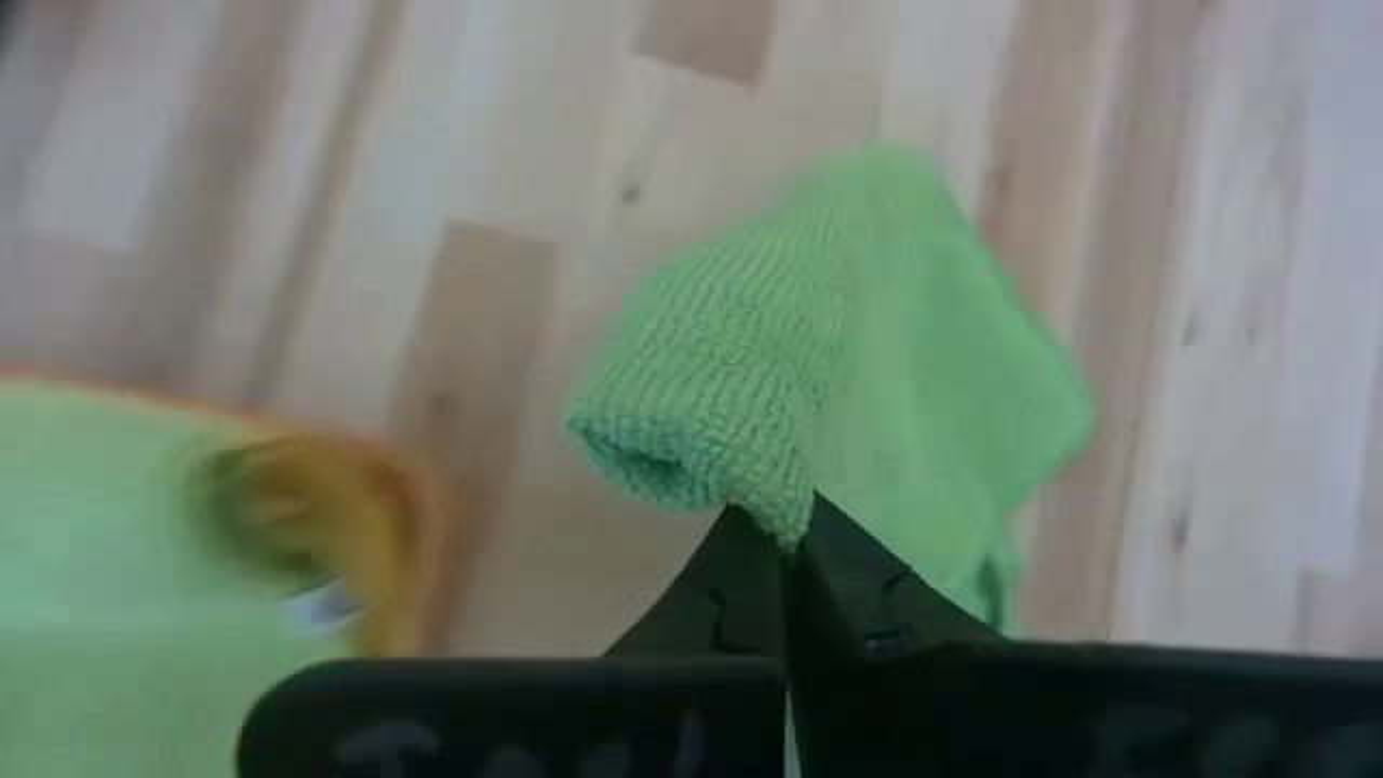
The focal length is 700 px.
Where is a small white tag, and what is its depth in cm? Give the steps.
Pixel: (325, 608)
Edges: (293, 621), (357, 596)
Apparent size = sqrt((357 - 293)^2 + (621 - 596)^2) = 69 px
Actual size: about 1.8 cm
Distance from the camera = focal length * actual size / apparent size = 700 * 1.8 / 69 = 18.3 cm
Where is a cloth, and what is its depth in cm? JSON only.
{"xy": [152, 636], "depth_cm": 18.6}
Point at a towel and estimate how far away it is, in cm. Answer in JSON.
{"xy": [757, 398], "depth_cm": 9.8}
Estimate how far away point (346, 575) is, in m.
0.190
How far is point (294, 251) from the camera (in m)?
0.218
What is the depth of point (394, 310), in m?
0.221
